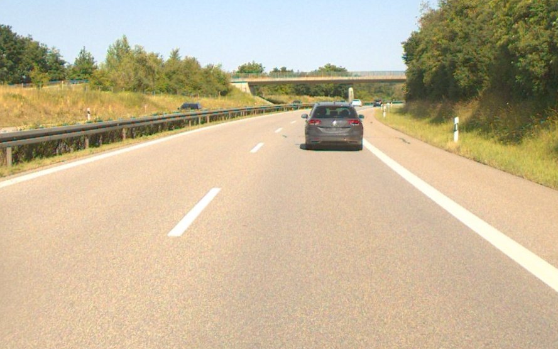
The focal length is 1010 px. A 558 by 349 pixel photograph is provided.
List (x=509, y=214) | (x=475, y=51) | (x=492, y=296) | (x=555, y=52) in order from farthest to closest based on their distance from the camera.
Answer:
(x=475, y=51) > (x=555, y=52) > (x=509, y=214) > (x=492, y=296)

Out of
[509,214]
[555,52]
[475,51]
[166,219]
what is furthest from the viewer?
[475,51]

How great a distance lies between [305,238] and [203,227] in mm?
1498

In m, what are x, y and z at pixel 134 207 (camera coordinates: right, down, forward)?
(-2.00, 0.42, 14.18)

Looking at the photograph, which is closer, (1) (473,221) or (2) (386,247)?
(2) (386,247)

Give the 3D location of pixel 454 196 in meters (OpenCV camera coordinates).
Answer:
(2.80, 0.34, 16.26)

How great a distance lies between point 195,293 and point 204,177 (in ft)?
37.3

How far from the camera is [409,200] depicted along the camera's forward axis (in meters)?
15.6

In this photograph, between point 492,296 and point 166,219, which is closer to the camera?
point 492,296

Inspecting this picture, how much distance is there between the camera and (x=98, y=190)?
16701 mm

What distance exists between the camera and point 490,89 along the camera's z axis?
5610cm

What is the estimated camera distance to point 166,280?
8539mm

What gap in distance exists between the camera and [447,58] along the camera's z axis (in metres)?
64.1

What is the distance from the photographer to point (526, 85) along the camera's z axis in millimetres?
44628

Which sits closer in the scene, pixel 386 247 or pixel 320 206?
pixel 386 247

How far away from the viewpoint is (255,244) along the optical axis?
421 inches

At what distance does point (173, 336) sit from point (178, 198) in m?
8.89

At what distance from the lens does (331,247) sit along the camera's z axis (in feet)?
34.7

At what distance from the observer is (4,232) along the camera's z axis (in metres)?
11.4

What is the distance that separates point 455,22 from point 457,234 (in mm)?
59112

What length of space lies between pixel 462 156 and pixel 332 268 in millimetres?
18839

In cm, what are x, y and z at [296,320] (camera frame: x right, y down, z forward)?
(13, 97, 718)

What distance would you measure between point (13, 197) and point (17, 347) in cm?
945
